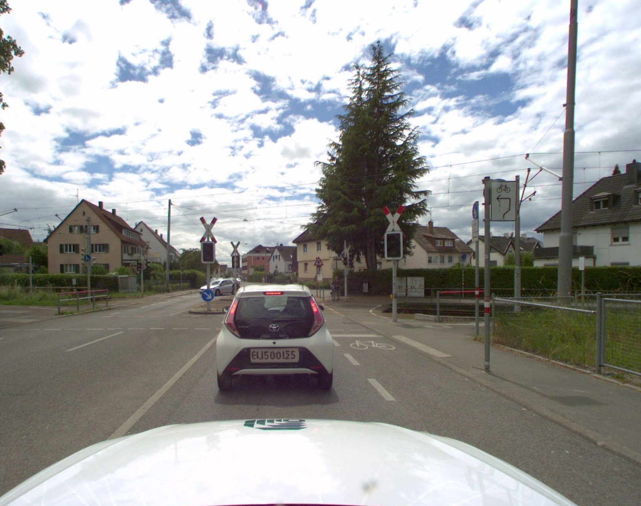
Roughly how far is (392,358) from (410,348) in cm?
123

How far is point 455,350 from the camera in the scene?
807 cm

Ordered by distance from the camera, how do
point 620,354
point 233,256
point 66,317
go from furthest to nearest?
point 233,256 → point 66,317 → point 620,354

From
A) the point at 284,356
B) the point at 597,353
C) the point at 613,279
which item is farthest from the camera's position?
the point at 613,279

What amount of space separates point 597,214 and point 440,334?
34.1 m

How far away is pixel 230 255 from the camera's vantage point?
2920cm

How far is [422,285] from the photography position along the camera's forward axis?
1062 inches

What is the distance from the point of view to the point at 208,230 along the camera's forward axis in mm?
16878

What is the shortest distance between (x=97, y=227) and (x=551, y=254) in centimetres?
5455

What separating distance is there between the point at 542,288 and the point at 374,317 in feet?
37.6

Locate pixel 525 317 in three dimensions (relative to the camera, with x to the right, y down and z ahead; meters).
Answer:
(4.37, 1.43, 8.82)

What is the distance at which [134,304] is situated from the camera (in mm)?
21916

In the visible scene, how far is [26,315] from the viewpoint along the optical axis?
1456 cm

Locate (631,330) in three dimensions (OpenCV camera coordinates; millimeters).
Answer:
(6174, 1578, 8460)

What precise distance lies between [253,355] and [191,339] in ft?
16.4

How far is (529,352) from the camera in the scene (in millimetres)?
7561

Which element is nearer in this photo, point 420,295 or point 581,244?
point 420,295

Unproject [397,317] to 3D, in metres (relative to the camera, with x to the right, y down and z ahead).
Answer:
(3.13, 2.75, 16.38)

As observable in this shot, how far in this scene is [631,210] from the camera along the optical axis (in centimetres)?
3485

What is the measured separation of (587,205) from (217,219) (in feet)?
119

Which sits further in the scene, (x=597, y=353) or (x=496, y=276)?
(x=496, y=276)

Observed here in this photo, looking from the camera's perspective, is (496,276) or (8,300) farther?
(496,276)

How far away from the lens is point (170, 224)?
38878 millimetres
